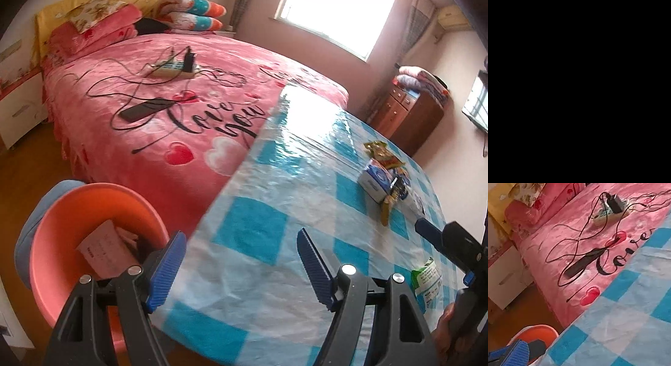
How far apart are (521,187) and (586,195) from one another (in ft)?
1.855

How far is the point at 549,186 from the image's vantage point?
156.1cm

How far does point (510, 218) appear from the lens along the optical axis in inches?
70.13

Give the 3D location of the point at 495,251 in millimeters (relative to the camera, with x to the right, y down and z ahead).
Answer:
(-929, -253, 2111)

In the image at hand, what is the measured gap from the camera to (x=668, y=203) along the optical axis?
0.632m

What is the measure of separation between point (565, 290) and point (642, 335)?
38.6 centimetres

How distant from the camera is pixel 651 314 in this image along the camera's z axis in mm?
215

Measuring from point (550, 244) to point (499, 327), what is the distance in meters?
1.223

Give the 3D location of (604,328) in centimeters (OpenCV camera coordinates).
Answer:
(3.0, 6.5, 24.3)

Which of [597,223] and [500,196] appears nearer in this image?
[597,223]

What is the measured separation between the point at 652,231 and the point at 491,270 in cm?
160.3

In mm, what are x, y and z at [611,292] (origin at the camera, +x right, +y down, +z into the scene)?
(45, 25, 289)

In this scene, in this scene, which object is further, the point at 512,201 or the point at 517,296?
the point at 517,296

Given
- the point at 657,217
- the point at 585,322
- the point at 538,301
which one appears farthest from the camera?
the point at 538,301

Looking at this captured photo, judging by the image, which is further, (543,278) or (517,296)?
(517,296)

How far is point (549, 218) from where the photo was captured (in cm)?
162.6

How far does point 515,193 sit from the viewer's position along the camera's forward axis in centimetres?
163.9

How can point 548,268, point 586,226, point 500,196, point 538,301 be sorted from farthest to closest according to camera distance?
point 500,196 → point 538,301 → point 586,226 → point 548,268

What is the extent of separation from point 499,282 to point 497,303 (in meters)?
0.218

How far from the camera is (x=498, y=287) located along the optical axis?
1.846 metres

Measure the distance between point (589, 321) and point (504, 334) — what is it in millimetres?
1614

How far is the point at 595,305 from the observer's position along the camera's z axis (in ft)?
0.943

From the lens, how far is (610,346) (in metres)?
0.216
